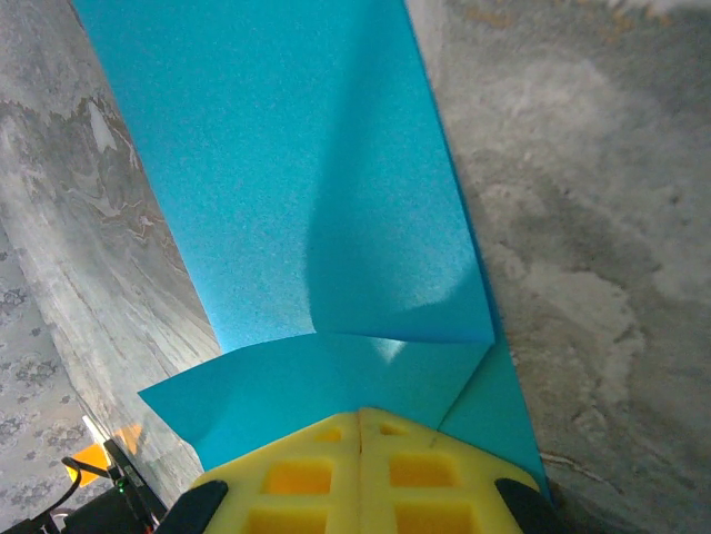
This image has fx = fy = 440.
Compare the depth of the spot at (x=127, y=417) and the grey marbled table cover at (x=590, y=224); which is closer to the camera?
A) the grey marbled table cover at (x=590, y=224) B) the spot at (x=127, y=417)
A)
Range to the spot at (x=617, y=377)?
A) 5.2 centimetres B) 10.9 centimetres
A)
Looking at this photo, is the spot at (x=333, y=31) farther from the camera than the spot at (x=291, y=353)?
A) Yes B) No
B)
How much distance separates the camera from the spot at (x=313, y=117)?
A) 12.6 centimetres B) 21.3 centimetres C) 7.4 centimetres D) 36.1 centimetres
C)
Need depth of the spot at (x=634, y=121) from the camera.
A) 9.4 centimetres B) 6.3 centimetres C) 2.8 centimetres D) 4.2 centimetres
D)
